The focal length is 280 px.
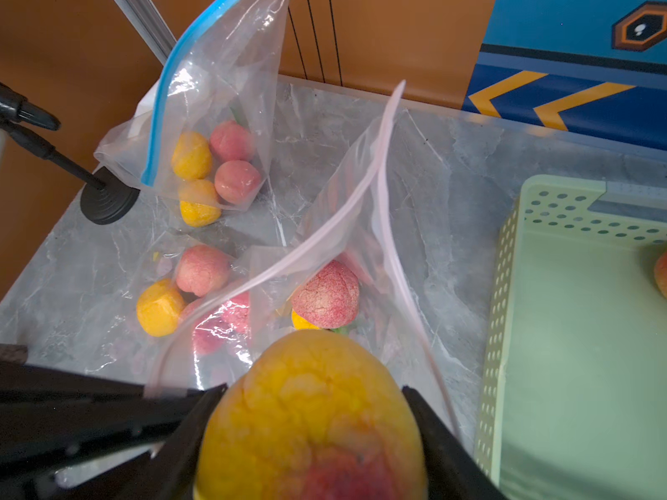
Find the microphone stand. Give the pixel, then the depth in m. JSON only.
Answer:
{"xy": [108, 201], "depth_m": 0.458}

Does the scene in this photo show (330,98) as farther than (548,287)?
Yes

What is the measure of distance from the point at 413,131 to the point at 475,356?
0.957 ft

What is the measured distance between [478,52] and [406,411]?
43.1 centimetres

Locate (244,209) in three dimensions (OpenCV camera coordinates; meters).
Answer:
(-0.130, -0.055, 0.399)

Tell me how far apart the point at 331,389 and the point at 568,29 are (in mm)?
428

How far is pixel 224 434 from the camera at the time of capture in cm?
6.9

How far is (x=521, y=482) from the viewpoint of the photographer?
280 millimetres

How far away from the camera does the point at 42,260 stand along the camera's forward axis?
46.0cm

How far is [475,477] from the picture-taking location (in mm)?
64

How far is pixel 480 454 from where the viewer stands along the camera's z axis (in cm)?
26.9

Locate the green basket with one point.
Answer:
[502, 302]

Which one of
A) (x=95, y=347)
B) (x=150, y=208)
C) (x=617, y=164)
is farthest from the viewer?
(x=150, y=208)

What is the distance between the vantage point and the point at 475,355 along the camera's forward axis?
1.047ft

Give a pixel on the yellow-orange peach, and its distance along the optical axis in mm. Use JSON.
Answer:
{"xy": [312, 426], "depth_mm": 69}

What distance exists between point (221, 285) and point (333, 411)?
315mm

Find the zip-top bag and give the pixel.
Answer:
(354, 243)

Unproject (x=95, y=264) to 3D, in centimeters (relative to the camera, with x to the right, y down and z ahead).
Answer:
(-39.4, 2.2, 43.7)

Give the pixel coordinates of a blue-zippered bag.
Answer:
(215, 107)

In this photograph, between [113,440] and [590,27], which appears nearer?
[113,440]

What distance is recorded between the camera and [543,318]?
31.7 cm

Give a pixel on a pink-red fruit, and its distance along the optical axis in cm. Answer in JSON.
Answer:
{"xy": [327, 295], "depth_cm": 24.3}

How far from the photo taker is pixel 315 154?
438mm
